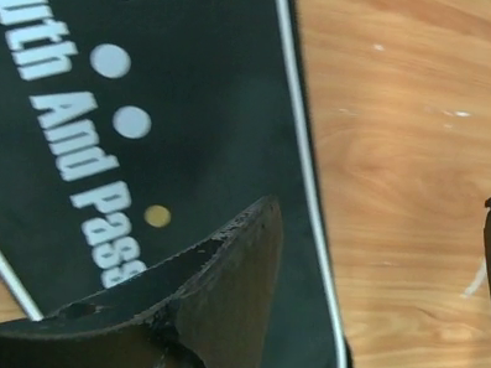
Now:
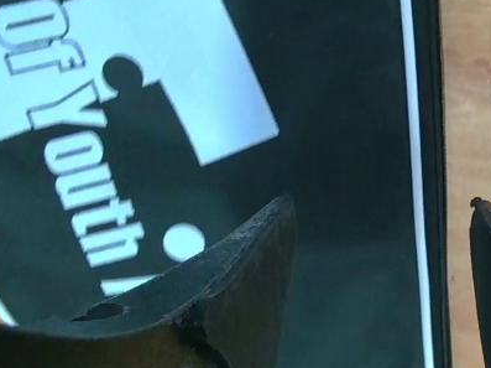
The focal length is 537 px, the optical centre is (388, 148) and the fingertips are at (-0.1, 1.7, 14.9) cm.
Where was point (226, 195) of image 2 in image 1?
[144, 21]
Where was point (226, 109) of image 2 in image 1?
out of view
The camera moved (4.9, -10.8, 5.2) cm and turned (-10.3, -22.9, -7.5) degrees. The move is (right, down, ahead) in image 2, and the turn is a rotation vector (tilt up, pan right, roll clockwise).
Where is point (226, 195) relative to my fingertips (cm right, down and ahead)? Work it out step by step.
In image 1: (144, 21)
Lens distortion: small
With the camera's turn undone = (144, 21) rotated by (10.3, 22.9, 7.5) degrees = (390, -88)
Disparity in y = -88 − 195 = -283 px
Pixels from centre = -88 − 148 = -236 px
Depth = (focal length × move down − pixels from centre × move ahead) / disparity = (537 × (-10.8) − (-236) × 5.2) / (-283) = (-5799.6 − (-1227.2)) / (-283) = -4572.4 / (-283) = 16.2 cm
Right of the camera = (x − centre x) × depth / focal length = (226 − 388) × 16.2 / 537 = -4.9 cm
Down from the camera = (y − centre y) × depth / focal length = (195 − 148) × 16.2 / 537 = 1.4 cm
Offset = (right, down, depth) − fingertips = (-4.9, 1.4, 16.2) − (-0.1, 1.7, 14.9) = (-4.8, -0.3, 1.3) cm
Is that point where the fingertips would close? maybe
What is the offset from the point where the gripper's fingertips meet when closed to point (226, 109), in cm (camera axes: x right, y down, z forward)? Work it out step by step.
In image 1: out of view, so can't triangulate
Estimated depth ≈ 15.6 cm
Right of the camera = (x − centre x) × depth / focal length = (226 − 388) × 15.6 / 537 = -4.7 cm
Down from the camera = (y − centre y) × depth / focal length = (109 − 148) × 15.6 / 537 = -1.1 cm
Offset = (right, down, depth) − fingertips = (-4.7, -1.1, 15.6) − (-0.1, 1.7, 14.9) = (-4.6, -2.8, 0.7) cm
Is that point where the fingertips would close? no
